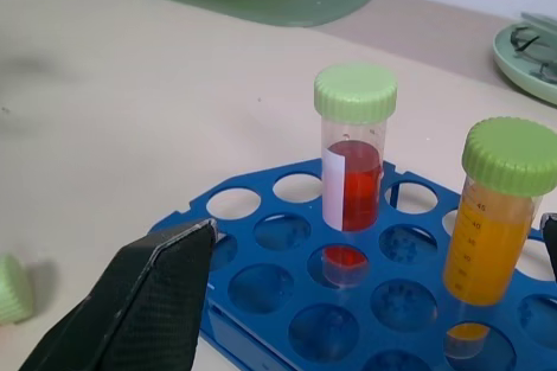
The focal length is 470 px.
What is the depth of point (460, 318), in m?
0.19
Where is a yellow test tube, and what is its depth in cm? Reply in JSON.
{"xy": [513, 157], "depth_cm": 15.3}
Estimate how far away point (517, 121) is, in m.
0.17
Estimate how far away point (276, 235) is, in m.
0.23
